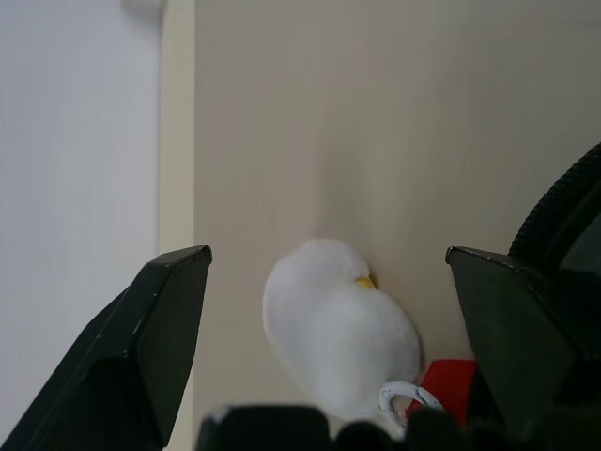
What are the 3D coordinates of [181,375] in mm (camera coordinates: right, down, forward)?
(-25, 31, 76)

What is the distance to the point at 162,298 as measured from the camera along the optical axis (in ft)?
0.220

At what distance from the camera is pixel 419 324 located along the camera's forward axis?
116mm

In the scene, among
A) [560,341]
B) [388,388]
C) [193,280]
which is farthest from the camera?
[388,388]

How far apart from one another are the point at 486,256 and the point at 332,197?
82 mm

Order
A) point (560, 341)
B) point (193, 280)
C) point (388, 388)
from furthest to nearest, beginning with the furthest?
point (388, 388)
point (193, 280)
point (560, 341)

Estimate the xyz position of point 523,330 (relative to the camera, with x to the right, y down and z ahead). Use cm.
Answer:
(4.3, 2.0, 7.1)

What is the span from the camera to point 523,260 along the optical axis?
0.080m

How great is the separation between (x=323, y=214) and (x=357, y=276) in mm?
34

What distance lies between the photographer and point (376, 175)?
5.42 inches

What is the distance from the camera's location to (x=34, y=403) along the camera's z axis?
0.056m

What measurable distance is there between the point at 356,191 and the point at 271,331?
0.251ft

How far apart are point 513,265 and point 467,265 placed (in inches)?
0.67

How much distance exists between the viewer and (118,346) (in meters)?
0.059

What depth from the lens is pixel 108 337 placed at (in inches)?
2.39

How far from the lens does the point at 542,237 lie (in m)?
0.078

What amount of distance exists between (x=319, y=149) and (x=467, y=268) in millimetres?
94

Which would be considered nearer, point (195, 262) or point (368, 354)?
point (195, 262)

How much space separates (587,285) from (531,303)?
1.3cm

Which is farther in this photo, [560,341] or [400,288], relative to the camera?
[400,288]

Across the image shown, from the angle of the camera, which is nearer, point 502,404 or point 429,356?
point 502,404

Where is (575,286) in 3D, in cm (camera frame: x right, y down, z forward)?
(5.2, 1.1, 7.0)

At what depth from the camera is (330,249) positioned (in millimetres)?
155
